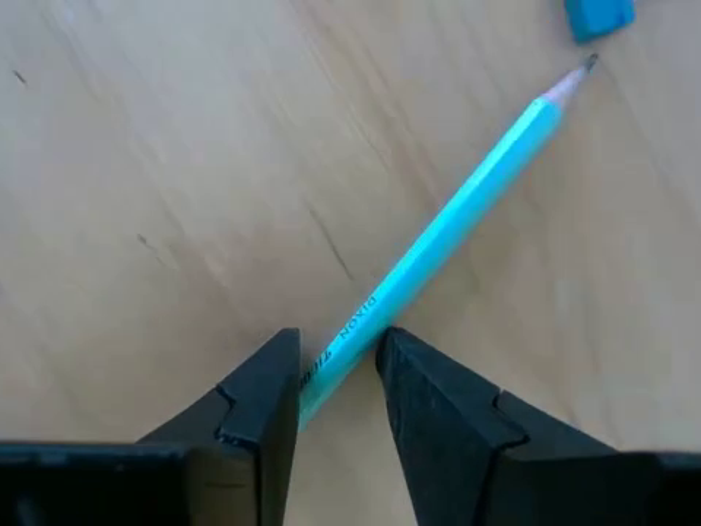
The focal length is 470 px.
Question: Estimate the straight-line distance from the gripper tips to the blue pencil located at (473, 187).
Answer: 1.8 inches

